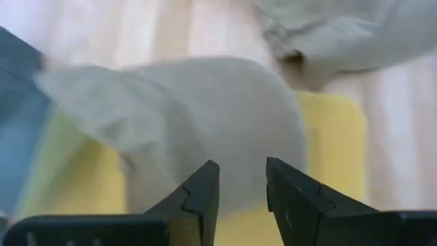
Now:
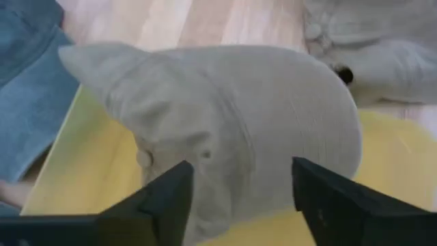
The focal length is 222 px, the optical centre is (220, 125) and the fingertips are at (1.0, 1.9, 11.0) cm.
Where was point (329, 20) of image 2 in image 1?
[278, 12]
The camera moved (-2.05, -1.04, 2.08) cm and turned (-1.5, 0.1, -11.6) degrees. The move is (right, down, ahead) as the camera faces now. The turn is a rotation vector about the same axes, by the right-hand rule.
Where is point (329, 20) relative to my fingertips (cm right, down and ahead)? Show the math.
In image 1: (278, 12)
Lens distortion: small
Without the rotation = (278, 12) rotated by (1.5, -0.1, 11.6) degrees = (301, 19)
Parallax in x = 301 - 329 = -28 px
Pixels from centre = 301 - 220 = 81 px
Depth = (focal length * move right - pixels from centre * move ahead) / parallax = (222 * (-2.05) - 81 * 2.08) / (-28) = (-455.1 - 168.48) / (-28) = -623.58 / (-28) = 22.3 cm
Right of the camera: about 11.2 cm
Down from the camera: about -10.6 cm
Offset = (right, down, depth) - fingertips = (11.2, -10.6, 22.3) - (1.0, 1.9, 11.0) = (10.2, -12.5, 11.3) cm
Between the fingers? no
